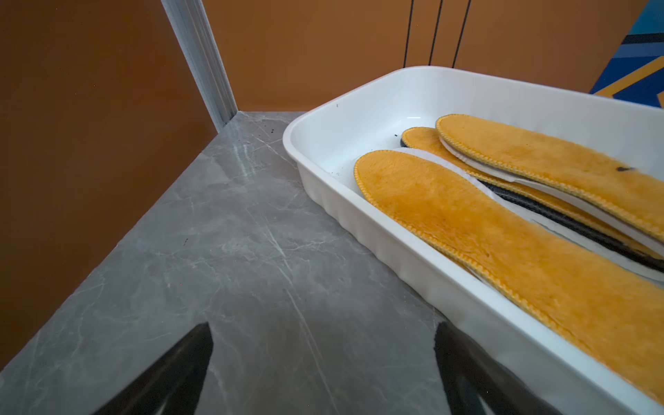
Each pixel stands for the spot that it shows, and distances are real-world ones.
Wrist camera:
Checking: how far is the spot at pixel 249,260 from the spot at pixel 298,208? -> Roughly 2.8 in in a straight line.
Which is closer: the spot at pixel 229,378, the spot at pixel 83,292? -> The spot at pixel 229,378 is closer to the camera.
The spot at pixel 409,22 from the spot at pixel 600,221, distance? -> 12.6 in
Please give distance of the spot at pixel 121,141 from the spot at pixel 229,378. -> Approximately 11.2 in.
